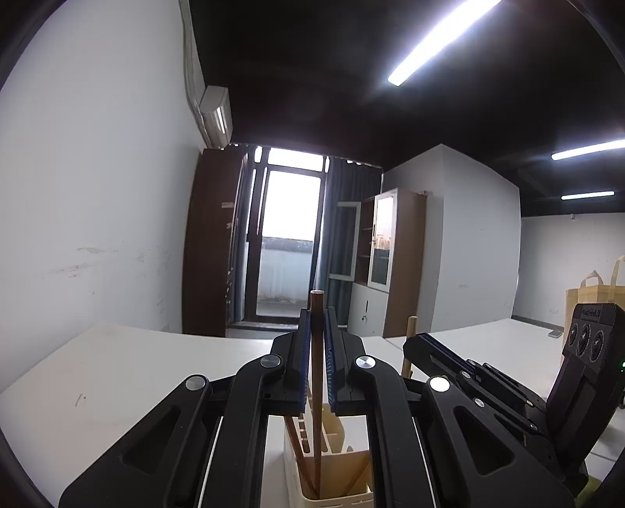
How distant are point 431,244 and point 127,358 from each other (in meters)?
2.491

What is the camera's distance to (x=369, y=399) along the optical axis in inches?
2.72

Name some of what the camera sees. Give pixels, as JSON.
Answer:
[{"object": "white table", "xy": [116, 375]}, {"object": "holder", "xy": [328, 494]}]

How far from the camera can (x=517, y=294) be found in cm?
298.7

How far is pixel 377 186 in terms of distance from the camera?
10.762ft

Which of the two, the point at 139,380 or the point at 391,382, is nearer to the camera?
the point at 391,382

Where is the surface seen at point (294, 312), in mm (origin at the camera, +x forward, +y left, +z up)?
(3384, 312, -790)

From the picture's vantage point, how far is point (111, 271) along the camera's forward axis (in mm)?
777

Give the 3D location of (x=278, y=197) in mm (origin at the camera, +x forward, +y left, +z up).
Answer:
(3204, 524, 824)

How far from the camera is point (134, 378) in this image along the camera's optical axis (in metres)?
0.396

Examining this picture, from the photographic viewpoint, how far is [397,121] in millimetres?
2419

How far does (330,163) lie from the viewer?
316.2 centimetres

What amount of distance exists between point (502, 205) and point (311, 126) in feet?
8.626

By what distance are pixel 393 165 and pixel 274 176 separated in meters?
1.686

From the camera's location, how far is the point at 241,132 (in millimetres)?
2657

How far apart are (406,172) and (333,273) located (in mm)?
1622

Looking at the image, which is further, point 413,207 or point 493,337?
point 413,207

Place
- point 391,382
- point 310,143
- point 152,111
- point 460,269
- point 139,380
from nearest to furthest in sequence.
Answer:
point 391,382, point 139,380, point 152,111, point 460,269, point 310,143
